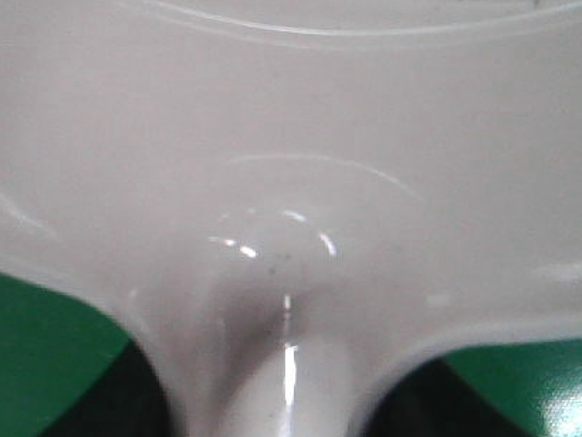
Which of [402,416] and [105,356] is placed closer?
[402,416]

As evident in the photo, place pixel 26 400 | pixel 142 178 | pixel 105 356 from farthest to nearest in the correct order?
pixel 26 400 → pixel 105 356 → pixel 142 178

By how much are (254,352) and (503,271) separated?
39 mm

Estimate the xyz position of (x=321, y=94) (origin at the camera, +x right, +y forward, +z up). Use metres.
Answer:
(0.005, 0.115, 0.021)

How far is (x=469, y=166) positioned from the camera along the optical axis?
0.355ft

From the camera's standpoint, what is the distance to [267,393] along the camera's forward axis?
92 mm

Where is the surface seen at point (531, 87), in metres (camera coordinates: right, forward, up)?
(0.038, 0.112, 0.021)

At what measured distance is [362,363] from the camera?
0.314 ft

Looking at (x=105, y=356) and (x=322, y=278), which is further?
(x=105, y=356)

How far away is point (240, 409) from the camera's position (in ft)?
0.30

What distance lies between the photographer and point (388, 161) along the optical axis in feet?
0.36

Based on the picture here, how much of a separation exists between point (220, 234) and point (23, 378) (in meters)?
0.16

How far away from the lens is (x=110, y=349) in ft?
0.61

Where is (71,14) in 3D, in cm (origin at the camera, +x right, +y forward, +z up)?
(-3.7, 11.6, 3.4)

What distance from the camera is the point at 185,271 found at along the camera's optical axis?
10.4 centimetres

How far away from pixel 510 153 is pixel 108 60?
0.218 feet

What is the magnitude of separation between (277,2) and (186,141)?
0.03 metres

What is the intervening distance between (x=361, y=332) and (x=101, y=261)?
0.134 ft

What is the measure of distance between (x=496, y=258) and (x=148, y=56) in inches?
2.55

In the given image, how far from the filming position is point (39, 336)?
0.720ft

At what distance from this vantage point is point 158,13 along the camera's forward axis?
12.0cm

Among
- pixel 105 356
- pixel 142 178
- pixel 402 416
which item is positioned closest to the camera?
pixel 402 416

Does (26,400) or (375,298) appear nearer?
(375,298)
